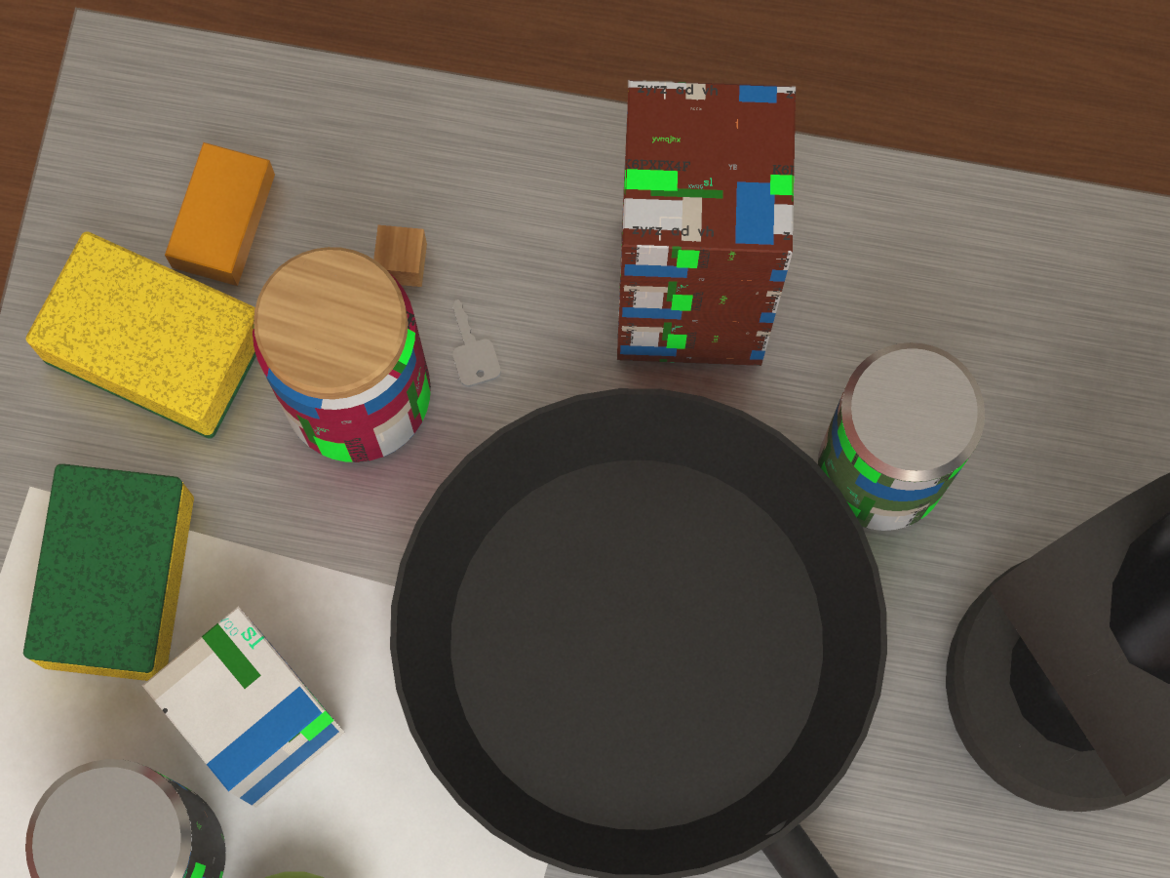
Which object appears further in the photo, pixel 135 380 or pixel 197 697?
pixel 135 380

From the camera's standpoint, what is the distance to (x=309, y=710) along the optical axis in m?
1.06

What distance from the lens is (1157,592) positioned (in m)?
0.92

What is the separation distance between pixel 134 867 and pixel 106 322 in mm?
284

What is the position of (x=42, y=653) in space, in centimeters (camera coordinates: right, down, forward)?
(-26.2, 10.3, 112.0)

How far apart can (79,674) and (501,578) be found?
216mm

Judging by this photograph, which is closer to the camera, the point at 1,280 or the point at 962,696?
the point at 962,696

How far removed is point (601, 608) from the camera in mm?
1161

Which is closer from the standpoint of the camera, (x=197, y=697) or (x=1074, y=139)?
(x=197, y=697)

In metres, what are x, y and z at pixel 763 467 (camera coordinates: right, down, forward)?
(0.089, 0.014, 1.157)

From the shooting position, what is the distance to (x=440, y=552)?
1146 millimetres

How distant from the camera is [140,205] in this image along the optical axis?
3.992 ft

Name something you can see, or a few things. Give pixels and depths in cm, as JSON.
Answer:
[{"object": "key", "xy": [474, 354], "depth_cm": 119.4}, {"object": "jar", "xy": [342, 353], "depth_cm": 105.8}]

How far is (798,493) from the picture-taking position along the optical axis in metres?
1.15

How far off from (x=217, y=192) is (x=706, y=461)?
0.940 feet

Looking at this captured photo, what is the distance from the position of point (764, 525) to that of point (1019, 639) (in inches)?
5.50

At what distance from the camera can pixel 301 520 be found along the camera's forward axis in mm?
1177

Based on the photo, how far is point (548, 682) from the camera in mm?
1153
